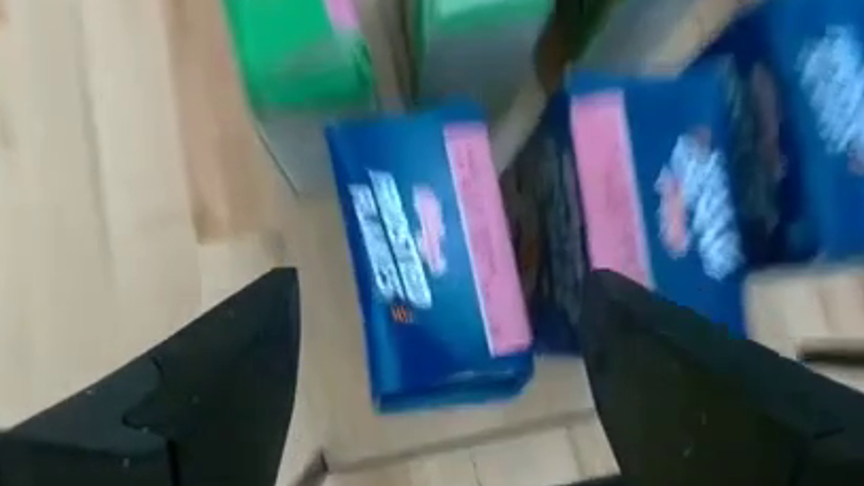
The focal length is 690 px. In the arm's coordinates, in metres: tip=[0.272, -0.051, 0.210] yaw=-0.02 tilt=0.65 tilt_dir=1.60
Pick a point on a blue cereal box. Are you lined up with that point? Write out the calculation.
Blue cereal box: at (440, 291)
Where the gripper would land if lowered vertically: (429, 330)
Offset right in the image ~ 0.004 m
Offset up in the image ~ 0.010 m
Image right, in the arm's axes = (cos(yaw), sin(yaw)) = (cos(-0.02), sin(-0.02)) = (1.000, -0.020)
Image up, in the arm's axes = (-sin(yaw), cos(yaw)) = (0.020, 1.000)
Move = offset right * image right + offset up * image up = 0.004 * (1.000, -0.020) + 0.010 * (0.020, 1.000) = (0.004, 0.010) m
New position = tip + move = (0.272, -0.051) + (0.004, 0.010) = (0.276, -0.041) m
Length of the move = sqrt(0.004**2 + 0.010**2) = 0.011 m
Lined up (within 0.02 m)? 0.011 < 0.02, so yes
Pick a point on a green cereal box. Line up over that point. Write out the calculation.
Green cereal box: at (298, 41)
Where the gripper would land if lowered vertically: (429, 330)
Offset right in the image ~ -0.032 m
Offset up in the image ~ 0.072 m
Image right, in the arm's axes = (cos(yaw), sin(yaw)) = (cos(-0.02), sin(-0.02)) = (1.000, -0.020)
Image up, in the arm's axes = (-sin(yaw), cos(yaw)) = (0.020, 1.000)
Move = offset right * image right + offset up * image up = -0.032 * (1.000, -0.020) + 0.072 * (0.020, 1.000) = (-0.031, 0.073) m
New position = tip + move = (0.272, -0.051) + (-0.031, 0.073) = (0.241, 0.022) m
Length of the move = sqrt((-0.031)**2 + 0.073**2) = 0.079 m
Lined up before moving (within 0.02 m)? 0.079 >= 0.02, so no
